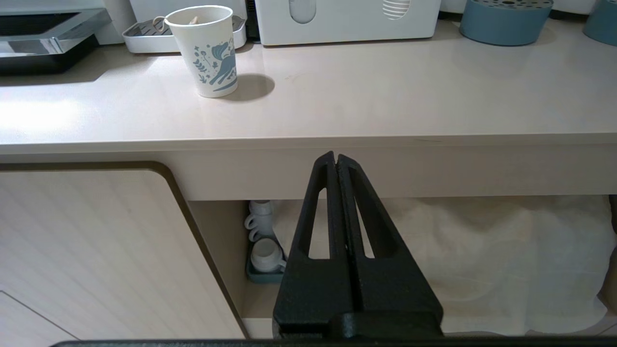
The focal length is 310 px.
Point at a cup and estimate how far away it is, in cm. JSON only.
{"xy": [268, 261], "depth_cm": 70.8}
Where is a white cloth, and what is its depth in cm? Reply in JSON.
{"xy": [511, 252], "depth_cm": 62.5}
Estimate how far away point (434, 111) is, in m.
0.361
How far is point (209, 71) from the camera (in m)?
0.368
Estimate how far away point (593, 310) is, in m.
0.659
